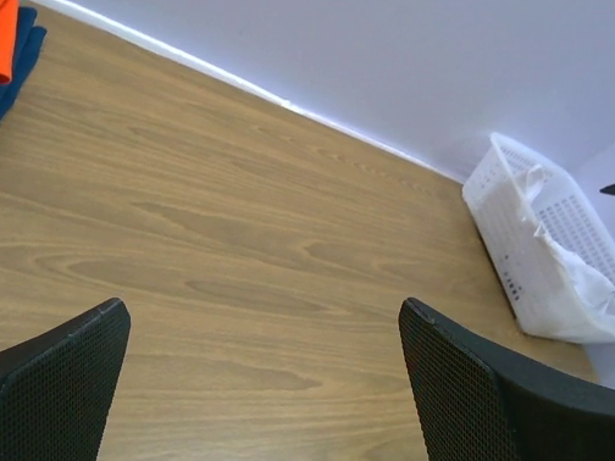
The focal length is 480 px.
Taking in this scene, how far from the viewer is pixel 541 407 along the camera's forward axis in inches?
2.78

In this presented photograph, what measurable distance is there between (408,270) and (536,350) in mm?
246

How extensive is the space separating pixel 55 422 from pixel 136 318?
27.3 cm

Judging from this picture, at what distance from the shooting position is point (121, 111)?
1.552 feet

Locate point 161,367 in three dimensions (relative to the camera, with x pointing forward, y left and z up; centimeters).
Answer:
(34.9, 10.9, -10.3)

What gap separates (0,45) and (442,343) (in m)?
0.364

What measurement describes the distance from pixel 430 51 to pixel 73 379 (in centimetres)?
65.1

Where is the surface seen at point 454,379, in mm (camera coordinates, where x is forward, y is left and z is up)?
(105, -32, -33)

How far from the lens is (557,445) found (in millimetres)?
66

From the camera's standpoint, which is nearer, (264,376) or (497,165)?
(264,376)

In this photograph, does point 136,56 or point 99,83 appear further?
point 136,56

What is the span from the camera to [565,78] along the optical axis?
0.732m

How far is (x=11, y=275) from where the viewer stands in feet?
1.054

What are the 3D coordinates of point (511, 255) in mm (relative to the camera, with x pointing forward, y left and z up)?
(704, -295, -37)

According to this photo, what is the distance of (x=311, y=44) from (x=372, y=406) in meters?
0.444

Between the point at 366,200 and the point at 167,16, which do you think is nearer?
the point at 167,16

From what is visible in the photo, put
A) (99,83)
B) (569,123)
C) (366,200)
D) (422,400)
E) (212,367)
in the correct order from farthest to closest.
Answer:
(569,123) → (366,200) → (99,83) → (212,367) → (422,400)

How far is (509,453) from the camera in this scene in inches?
3.13

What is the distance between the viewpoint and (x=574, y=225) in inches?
34.23

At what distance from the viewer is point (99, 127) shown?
445 mm

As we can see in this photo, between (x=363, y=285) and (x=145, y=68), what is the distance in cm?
34.6

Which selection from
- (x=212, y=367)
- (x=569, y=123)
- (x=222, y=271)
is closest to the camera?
(x=212, y=367)

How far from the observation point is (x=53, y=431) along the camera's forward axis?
0.097m
